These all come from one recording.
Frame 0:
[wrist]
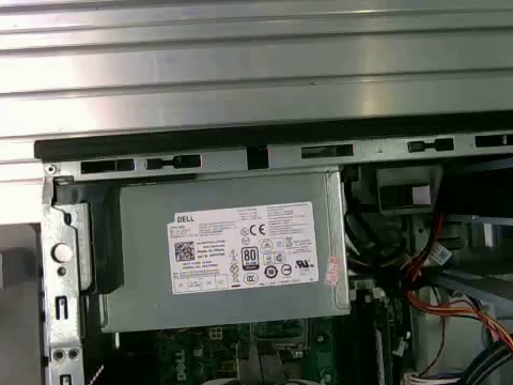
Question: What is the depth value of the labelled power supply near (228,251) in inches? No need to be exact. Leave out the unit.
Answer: 9

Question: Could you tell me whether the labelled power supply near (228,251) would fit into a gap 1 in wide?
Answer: No.

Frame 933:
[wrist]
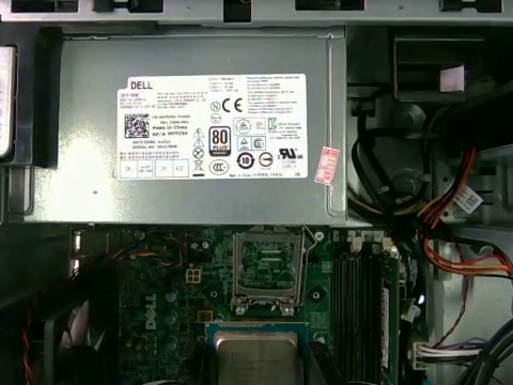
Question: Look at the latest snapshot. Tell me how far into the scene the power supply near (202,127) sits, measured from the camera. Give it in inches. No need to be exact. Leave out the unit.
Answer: 7

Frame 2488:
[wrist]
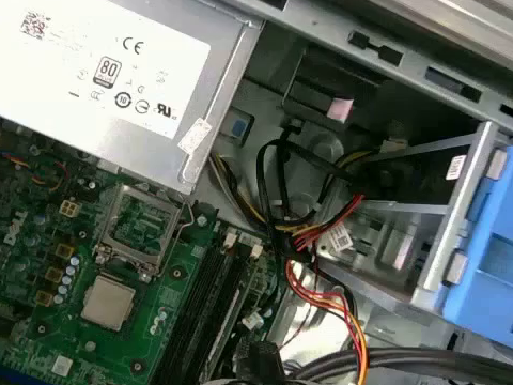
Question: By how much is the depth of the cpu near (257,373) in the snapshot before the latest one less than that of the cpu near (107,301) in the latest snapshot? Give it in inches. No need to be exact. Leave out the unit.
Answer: 6

